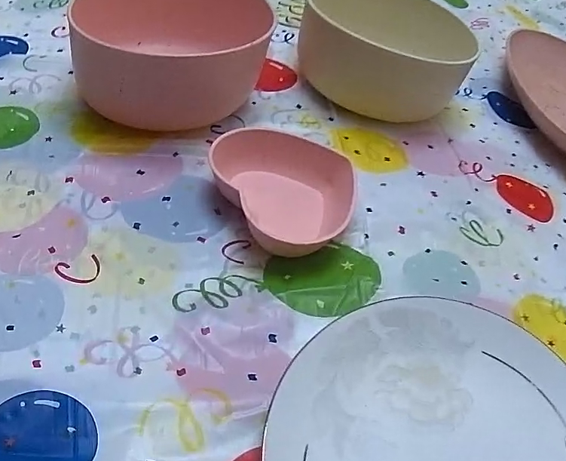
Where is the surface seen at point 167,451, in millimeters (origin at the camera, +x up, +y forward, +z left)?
(-75, 181, 41)

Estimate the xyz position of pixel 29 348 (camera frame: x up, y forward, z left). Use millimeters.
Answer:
(-41, 197, 98)

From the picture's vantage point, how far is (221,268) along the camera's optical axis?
0.787 ft

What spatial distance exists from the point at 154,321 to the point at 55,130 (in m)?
0.130

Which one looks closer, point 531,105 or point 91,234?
point 91,234

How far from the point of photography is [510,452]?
0.203 metres

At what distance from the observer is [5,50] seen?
12.78 inches

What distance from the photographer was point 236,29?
12.52 inches

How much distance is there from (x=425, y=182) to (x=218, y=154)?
0.377 feet

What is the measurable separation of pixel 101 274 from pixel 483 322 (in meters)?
0.166

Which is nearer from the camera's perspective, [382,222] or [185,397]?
[185,397]

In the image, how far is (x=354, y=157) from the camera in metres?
0.305

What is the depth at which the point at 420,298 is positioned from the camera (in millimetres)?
240

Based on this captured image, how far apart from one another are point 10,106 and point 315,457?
24.6 cm

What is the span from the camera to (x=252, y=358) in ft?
0.699

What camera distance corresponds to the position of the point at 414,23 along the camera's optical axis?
0.365m

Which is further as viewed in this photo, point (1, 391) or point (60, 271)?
point (60, 271)

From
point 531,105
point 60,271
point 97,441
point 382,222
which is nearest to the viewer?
point 97,441

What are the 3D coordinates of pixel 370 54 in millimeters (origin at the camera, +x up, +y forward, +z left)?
(96, 294, -45)

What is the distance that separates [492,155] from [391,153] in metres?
0.076

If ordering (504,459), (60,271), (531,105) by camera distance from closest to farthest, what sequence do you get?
(504,459) → (60,271) → (531,105)

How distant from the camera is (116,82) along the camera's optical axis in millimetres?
257

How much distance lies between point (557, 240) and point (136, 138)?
0.785 feet
